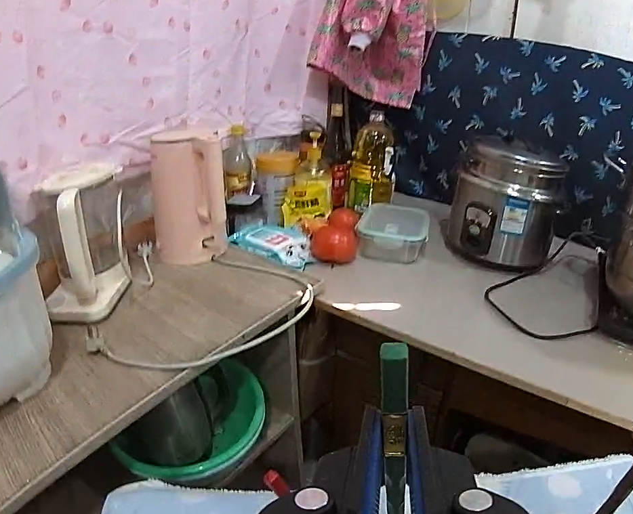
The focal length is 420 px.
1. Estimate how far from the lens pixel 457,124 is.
approximately 107.0 centimeters
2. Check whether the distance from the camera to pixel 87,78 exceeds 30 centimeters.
yes
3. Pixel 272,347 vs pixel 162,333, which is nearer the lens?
pixel 162,333
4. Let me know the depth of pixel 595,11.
approximately 78.2 centimeters
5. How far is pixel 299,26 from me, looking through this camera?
approximately 99.6 centimeters
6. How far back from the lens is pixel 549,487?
approximately 39.0 centimeters
